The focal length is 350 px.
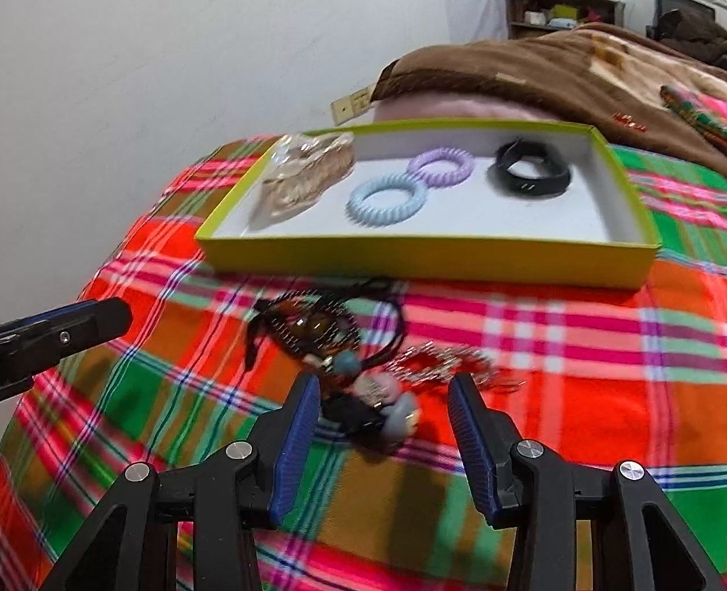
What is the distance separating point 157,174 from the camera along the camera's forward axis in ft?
2.549

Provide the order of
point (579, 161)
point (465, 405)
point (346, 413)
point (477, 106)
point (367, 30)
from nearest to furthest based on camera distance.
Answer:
1. point (465, 405)
2. point (346, 413)
3. point (579, 161)
4. point (477, 106)
5. point (367, 30)

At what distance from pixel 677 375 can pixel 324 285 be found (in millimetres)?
198

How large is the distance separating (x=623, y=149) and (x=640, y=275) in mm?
188

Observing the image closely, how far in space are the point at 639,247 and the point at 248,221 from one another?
10.53 inches

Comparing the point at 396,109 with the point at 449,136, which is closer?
the point at 449,136

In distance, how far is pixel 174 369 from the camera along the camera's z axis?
0.187 m

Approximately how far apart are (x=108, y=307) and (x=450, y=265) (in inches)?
6.72

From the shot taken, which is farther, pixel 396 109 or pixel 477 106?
pixel 396 109

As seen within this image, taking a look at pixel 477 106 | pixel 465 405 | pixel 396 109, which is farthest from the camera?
pixel 396 109

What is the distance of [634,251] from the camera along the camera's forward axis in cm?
13.6

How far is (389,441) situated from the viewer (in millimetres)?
126

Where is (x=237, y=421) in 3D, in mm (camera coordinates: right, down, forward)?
(-62, 61, 158)

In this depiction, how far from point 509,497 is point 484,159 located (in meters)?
0.262

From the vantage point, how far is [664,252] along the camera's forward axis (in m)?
0.163

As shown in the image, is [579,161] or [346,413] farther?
[579,161]

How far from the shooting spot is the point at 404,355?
0.531 feet

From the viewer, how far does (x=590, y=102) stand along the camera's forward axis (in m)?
0.370

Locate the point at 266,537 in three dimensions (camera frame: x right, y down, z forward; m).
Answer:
(-0.042, 0.100, 0.118)

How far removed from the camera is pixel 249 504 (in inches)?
2.56

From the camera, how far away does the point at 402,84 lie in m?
0.446

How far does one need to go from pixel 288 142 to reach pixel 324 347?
18.3 cm

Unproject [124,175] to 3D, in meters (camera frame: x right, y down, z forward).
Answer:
(-0.606, -0.297, 0.707)
